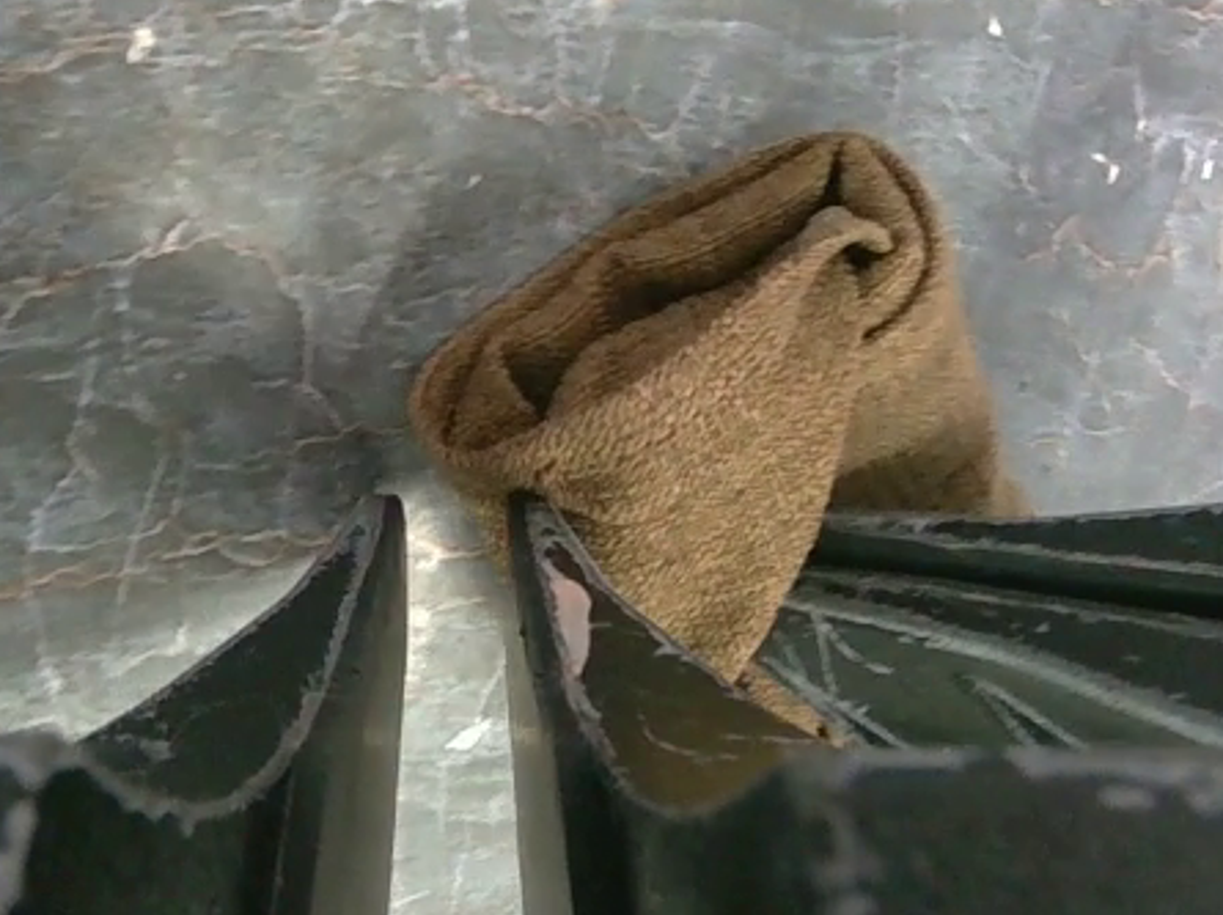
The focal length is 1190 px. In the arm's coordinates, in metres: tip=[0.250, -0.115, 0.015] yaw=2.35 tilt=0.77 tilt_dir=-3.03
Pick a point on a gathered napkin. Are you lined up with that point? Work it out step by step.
Gathered napkin: at (718, 386)
Where the gripper would land, going straight down: (428, 506)
Error right in the image ≈ 0.023 m
Error up in the image ≈ 0.020 m
Image right, in the arm's axes = (cos(yaw), sin(yaw)) = (cos(2.35), sin(2.35)) = (-0.703, 0.711)
Image up, in the arm's axes = (-sin(yaw), cos(yaw)) = (-0.711, -0.703)
Move = error right * image right + error up * image up = 0.023 * (-0.703, 0.711) + 0.020 * (-0.711, -0.703) = (-0.030, 0.002) m
Target = tip + move = (0.250, -0.115) + (-0.030, 0.002) = (0.220, -0.113) m
Distance to move = sqrt((-0.030)^2 + 0.002^2) = 0.030 m
Lined up (within 0.02 m)? 0.030 >= 0.02, so no
